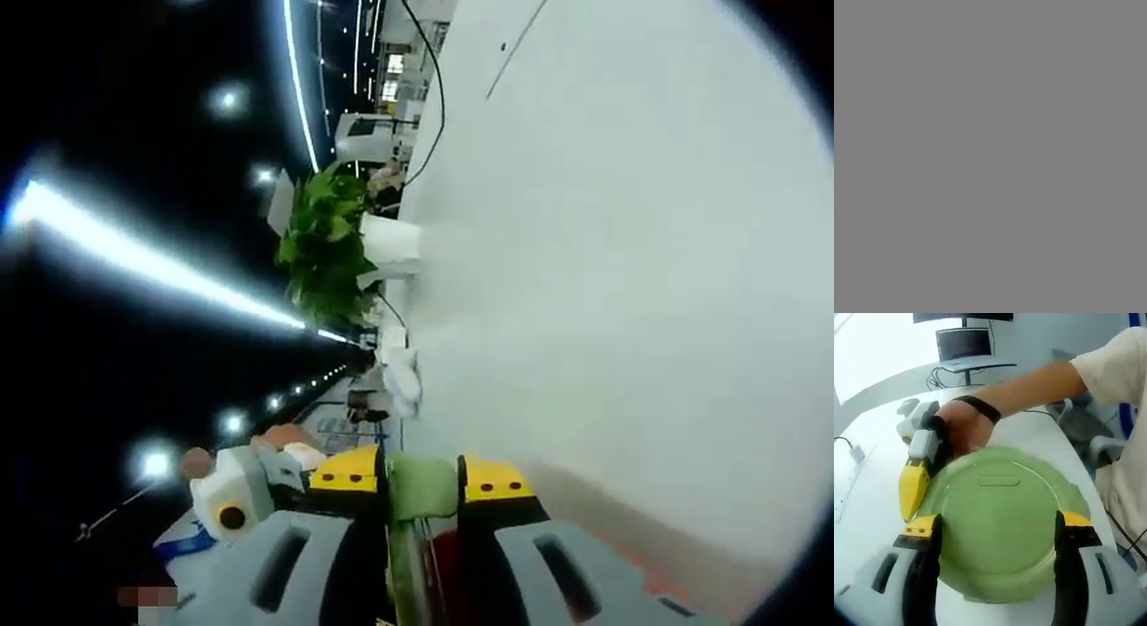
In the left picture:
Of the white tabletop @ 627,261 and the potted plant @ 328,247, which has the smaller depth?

The white tabletop

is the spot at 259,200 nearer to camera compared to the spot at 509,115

No

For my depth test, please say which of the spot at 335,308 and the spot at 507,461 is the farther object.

The spot at 335,308

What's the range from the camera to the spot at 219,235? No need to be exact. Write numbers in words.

Two thousand three hundred ninety-seven millimetres

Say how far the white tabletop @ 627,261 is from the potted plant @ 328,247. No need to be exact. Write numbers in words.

Four hundred ninety-three millimetres

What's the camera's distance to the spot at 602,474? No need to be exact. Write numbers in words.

Seventy-eight millimetres

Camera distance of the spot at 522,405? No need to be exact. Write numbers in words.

One hundred forty-five millimetres

